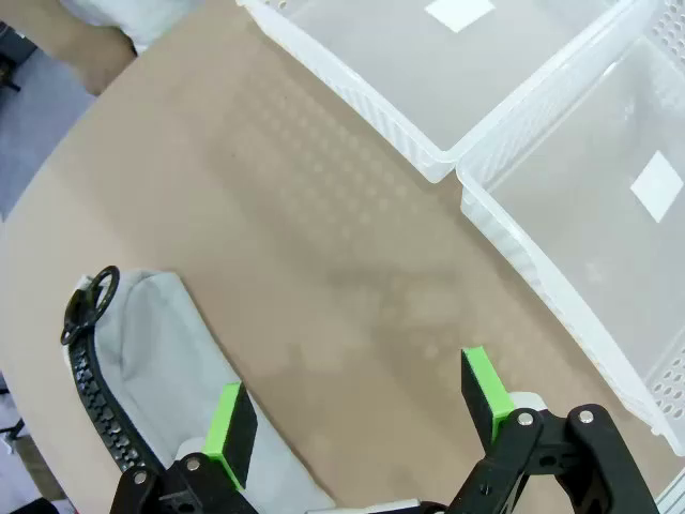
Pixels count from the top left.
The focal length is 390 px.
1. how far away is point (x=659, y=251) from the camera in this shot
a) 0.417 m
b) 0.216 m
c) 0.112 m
b
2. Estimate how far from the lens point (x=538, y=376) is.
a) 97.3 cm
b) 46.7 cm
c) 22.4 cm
c
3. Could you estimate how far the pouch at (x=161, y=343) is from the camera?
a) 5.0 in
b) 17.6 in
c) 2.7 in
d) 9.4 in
d
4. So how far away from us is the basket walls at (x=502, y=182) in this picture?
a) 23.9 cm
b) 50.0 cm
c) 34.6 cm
a
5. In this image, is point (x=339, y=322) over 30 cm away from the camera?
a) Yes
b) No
b
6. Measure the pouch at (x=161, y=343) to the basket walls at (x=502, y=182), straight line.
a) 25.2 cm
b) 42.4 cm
a
